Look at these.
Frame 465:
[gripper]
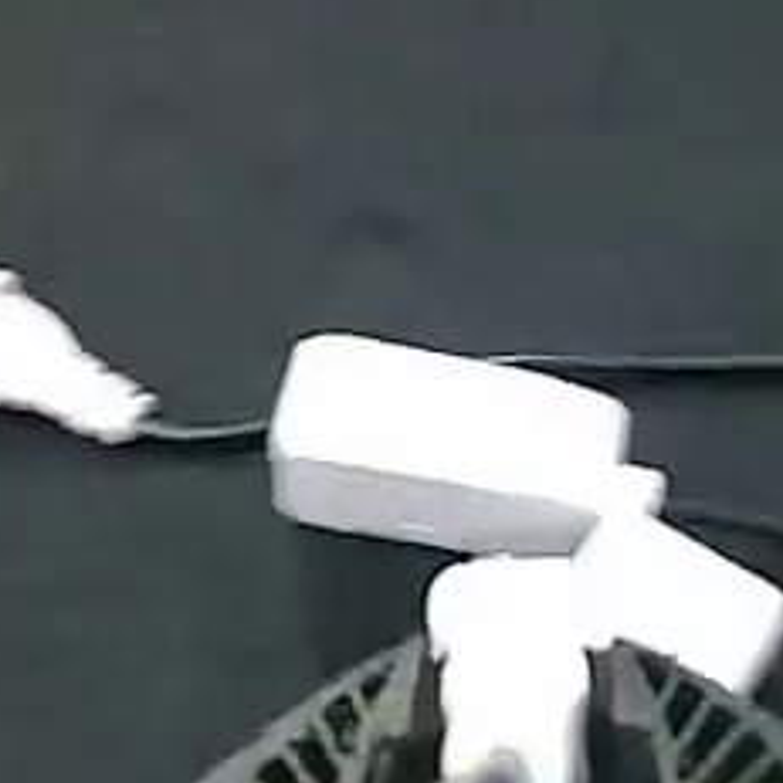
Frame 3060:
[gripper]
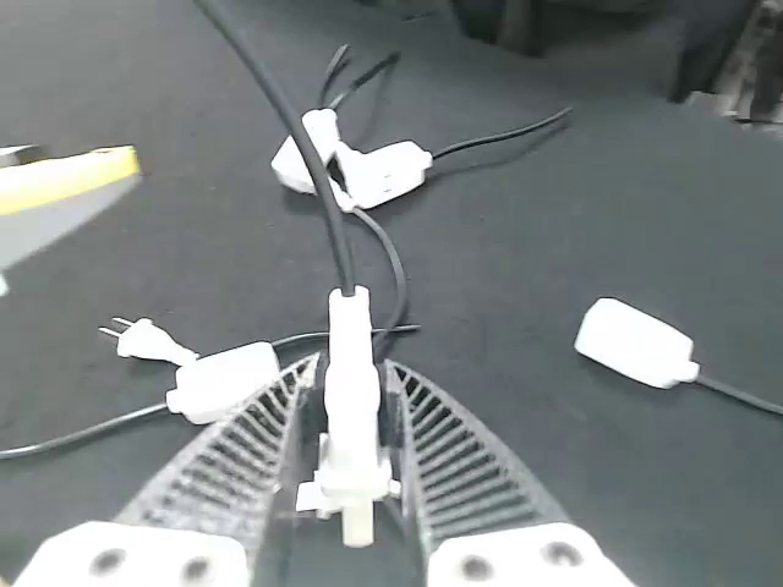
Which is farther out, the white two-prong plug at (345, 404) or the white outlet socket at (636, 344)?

Out of the white two-prong plug at (345, 404) and the white outlet socket at (636, 344), the one further from the camera is the white outlet socket.

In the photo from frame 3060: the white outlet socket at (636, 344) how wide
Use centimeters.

To fit around the white outlet socket at (636, 344), the fingers should spread 3.3 cm.

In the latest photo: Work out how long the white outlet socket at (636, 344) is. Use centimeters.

In real life, the white outlet socket at (636, 344) is about 6.3 cm long.

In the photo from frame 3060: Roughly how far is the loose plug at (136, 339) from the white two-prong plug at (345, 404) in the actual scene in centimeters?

From the loose plug at (136, 339) to the white two-prong plug at (345, 404) it is 22.2 cm.

